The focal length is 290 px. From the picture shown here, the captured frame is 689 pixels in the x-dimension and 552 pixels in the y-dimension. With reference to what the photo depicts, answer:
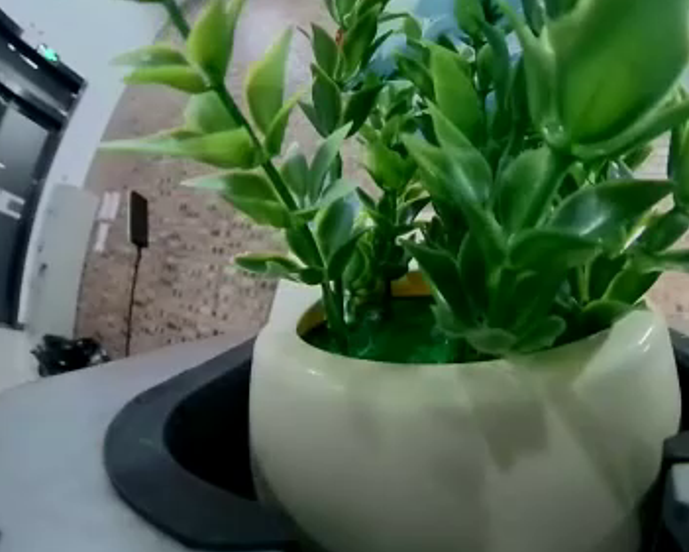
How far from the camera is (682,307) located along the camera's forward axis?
847mm

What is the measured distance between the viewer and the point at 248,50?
255.3 cm

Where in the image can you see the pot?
[466, 439]

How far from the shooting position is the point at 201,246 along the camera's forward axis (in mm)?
2329

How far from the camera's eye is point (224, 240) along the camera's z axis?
222.5 centimetres

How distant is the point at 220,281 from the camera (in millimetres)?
2194
